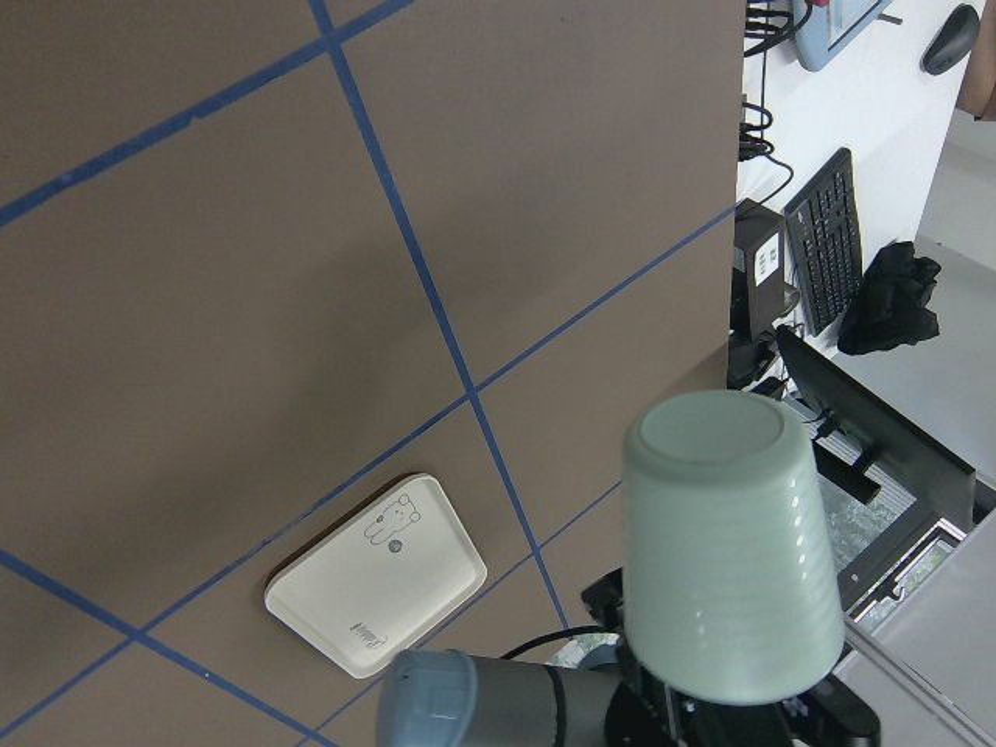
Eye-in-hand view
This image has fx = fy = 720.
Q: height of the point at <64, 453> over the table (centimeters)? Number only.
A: 0.0
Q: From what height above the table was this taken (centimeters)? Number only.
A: 47.5
